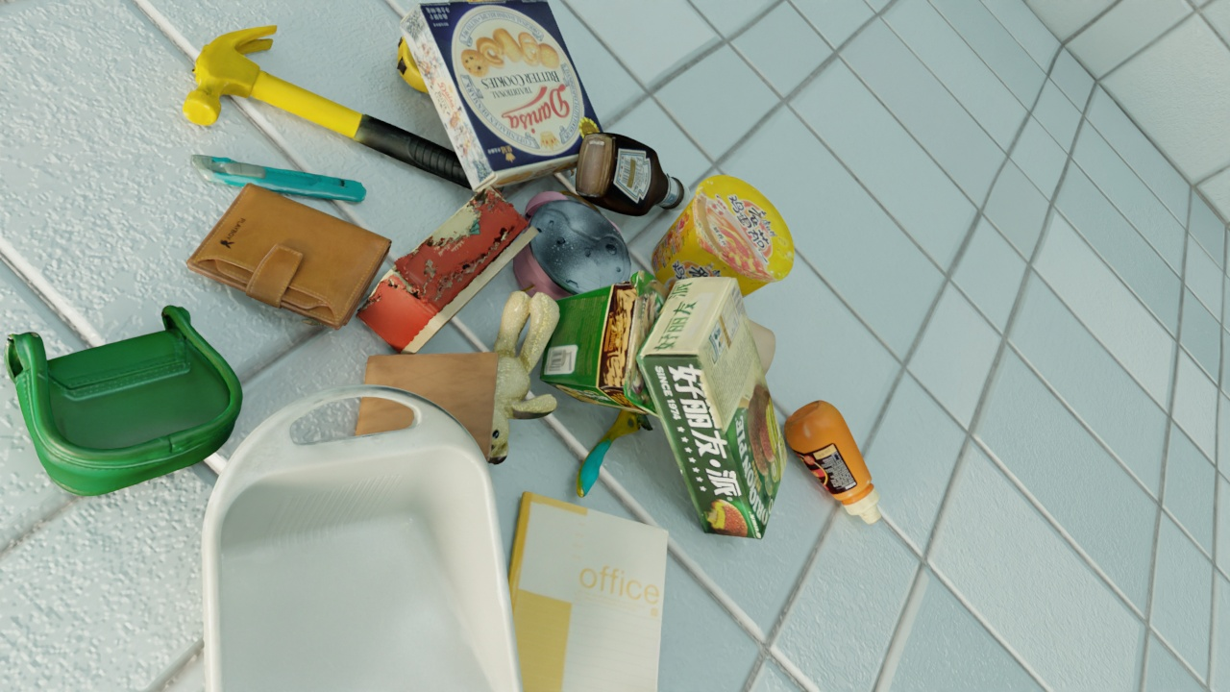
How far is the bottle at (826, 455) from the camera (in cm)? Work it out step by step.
Edge pixels: (794, 412), (881, 517)
Physical span parallel to the image plane ≈ 15.2 cm
Apparent span = sqrt((881 - 794)^2 + (517 - 412)^2) = 136 px
Focal length ≈ 880 px
Depth = focal length * physical span / apparent span = 880 * 15.2 / 136 = 98.4 cm
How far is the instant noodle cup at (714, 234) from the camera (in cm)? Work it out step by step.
Edge pixels: (653, 250), (795, 250)
Physical span parallel to the image plane ≈ 16.1 cm
Apparent span = 795 - 653 = 142 px
Depth = focal length * physical span / apparent span = 880 * 16.1 / 142 = 99.8 cm
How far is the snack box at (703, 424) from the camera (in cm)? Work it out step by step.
Edge pixels: (673, 285), (764, 533)
Physical span parallel to the image plane ≈ 24.8 cm
Apparent span = sqrt((764 - 673)^2 + (533 - 285)^2) = 264 px
Depth = focal length * physical span / apparent span = 880 * 24.8 / 264 = 82.7 cm
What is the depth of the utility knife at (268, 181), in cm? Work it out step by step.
Edge pixels: (195, 166), (365, 194)
Physical span parallel to the image plane ≈ 15.5 cm
Apparent span = sqrt((365 - 195)^2 + (194 - 166)^2) = 172 px
Depth = focal length * physical span / apparent span = 880 * 15.5 / 172 = 79.3 cm
